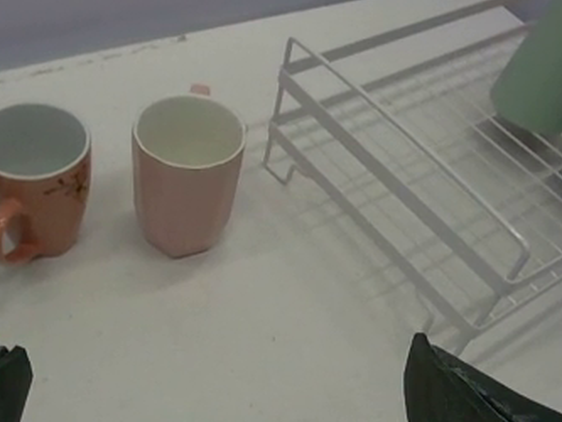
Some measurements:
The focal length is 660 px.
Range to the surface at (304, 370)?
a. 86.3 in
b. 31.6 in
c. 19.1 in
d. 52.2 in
c.

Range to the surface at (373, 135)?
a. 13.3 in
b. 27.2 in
b.

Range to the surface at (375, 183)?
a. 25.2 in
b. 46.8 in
a.

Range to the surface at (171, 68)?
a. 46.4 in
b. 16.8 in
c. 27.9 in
c.

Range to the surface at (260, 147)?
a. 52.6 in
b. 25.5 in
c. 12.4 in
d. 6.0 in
b.

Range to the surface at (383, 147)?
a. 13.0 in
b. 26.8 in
b.

